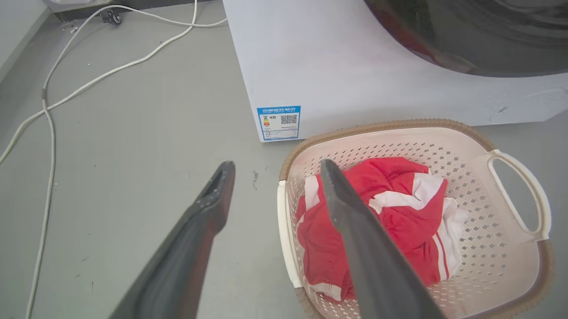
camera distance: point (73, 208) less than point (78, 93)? Yes.
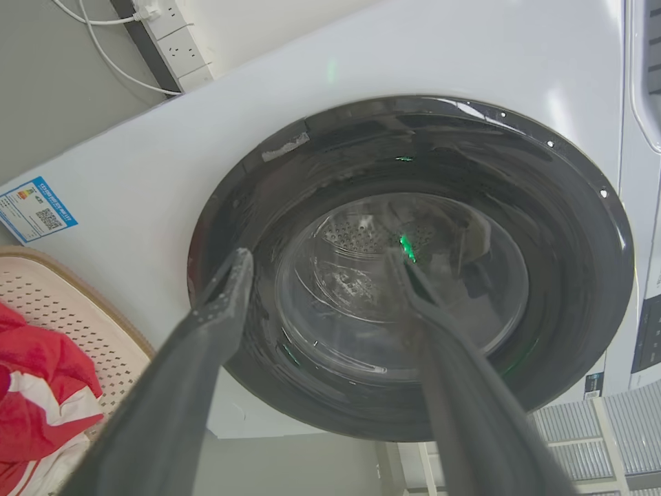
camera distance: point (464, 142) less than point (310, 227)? Yes.
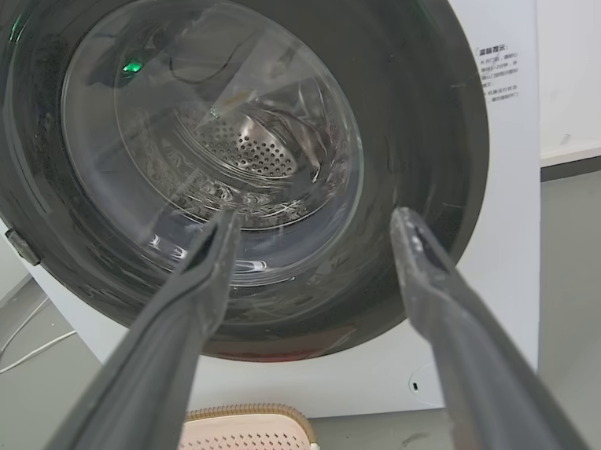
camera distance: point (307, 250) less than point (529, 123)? No.
